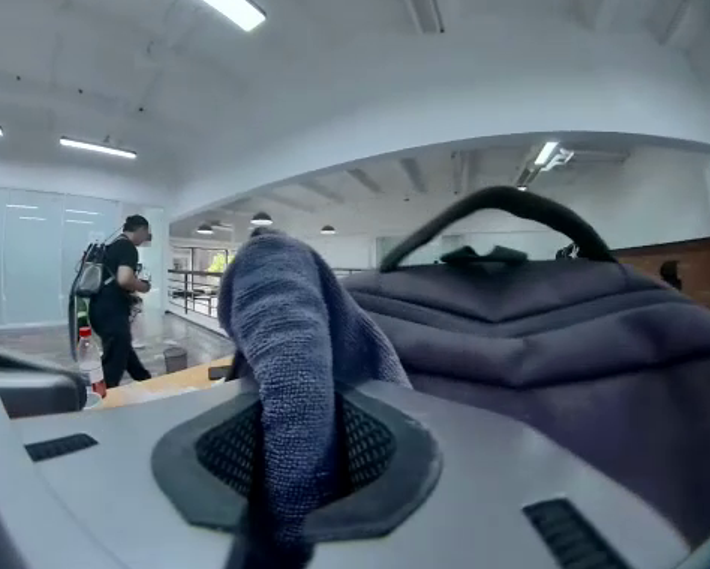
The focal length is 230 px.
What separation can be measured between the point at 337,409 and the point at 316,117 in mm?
2777

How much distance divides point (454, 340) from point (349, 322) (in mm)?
58

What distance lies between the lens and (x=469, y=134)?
1.63 meters

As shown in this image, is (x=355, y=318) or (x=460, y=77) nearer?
(x=355, y=318)

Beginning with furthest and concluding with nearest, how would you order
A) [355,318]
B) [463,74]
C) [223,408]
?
[463,74]
[355,318]
[223,408]

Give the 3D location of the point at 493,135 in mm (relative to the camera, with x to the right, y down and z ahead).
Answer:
(1198, -1163, 1566)

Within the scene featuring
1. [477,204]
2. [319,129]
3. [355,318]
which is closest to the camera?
[355,318]

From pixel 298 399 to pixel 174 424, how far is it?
1.67 inches

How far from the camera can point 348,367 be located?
0.10m

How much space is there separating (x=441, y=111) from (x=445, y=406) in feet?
7.70

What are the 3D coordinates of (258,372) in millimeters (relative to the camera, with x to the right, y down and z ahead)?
(-35, 34, 78)

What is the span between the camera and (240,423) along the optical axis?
6.7 centimetres

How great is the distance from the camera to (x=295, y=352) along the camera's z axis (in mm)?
80

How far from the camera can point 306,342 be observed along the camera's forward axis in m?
0.08

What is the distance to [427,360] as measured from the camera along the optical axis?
118 mm

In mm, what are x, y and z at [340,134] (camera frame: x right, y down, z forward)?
(-89, -1532, 2038)

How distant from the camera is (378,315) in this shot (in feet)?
0.45

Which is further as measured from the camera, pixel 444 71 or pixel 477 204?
pixel 444 71

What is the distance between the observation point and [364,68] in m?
1.80

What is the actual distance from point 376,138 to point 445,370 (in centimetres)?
230.3

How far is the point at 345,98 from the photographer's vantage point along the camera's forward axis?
194.2cm

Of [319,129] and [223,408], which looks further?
[319,129]
